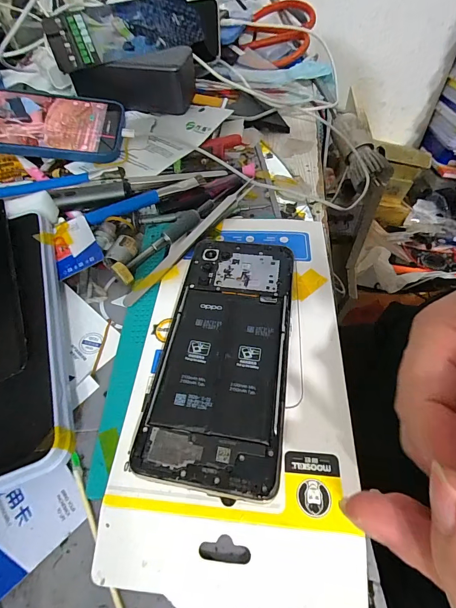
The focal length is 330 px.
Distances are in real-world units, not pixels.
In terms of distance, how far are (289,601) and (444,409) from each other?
0.325ft

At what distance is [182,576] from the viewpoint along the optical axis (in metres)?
0.15

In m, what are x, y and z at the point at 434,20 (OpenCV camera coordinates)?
(0.475, -0.654, 0.748)

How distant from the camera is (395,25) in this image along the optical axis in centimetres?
77.0

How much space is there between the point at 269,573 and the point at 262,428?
0.06m

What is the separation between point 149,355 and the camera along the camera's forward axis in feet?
0.68

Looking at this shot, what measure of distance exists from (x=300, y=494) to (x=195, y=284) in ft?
0.43

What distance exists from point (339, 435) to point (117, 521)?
0.11 m

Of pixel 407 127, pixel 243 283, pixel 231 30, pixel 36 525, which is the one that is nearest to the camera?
pixel 36 525

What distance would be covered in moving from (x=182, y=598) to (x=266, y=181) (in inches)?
11.39

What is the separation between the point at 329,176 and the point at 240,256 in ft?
1.51

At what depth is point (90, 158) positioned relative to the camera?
31.1 cm

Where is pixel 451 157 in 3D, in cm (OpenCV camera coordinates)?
(58.1, -38.4, 86.5)

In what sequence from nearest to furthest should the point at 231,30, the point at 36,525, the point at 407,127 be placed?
the point at 36,525 → the point at 231,30 → the point at 407,127

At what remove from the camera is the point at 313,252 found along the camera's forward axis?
24.7cm

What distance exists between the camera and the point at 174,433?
0.559 feet

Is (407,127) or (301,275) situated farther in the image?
(407,127)

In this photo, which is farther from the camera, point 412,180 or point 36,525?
point 412,180

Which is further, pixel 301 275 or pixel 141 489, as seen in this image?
pixel 301 275

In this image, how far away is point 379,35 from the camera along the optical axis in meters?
0.79

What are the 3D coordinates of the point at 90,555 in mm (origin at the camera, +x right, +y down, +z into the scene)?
(-62, 114, 155)

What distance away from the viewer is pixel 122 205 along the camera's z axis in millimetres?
269

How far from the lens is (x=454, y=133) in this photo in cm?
80.7
